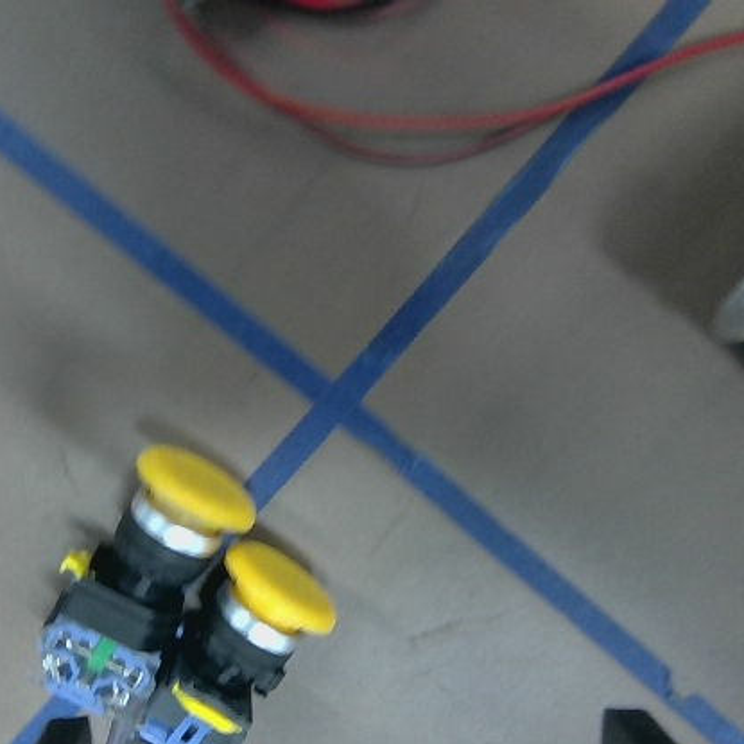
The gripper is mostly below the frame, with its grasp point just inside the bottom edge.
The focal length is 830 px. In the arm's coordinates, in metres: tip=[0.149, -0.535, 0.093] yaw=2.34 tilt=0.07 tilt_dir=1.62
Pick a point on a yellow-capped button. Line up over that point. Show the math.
Yellow-capped button: pixel (273, 587)
Going straight down, the gripper lands at: (303, 579)
Gap right in the picture ≈ -0.009 m
Gap up in the picture ≈ 0.002 m
Picture right, in the arm's axes = (cos(yaw), sin(yaw)) = (cos(2.34), sin(2.34)) = (-0.696, 0.718)
Picture up, in the arm's axes = (-sin(yaw), cos(yaw)) = (-0.718, -0.696)
Move = gap right * picture right + gap up * picture up = -0.009 * (-0.696, 0.718) + 0.002 * (-0.718, -0.696) = (0.005, -0.008) m
Goal = tip + move = (0.149, -0.535) + (0.005, -0.008) = (0.154, -0.543) m
Length of the move = sqrt(0.005^2 + (-0.008)^2) = 0.009 m
Lined up before moving (within 0.02 m)? 0.009 < 0.02, so yes
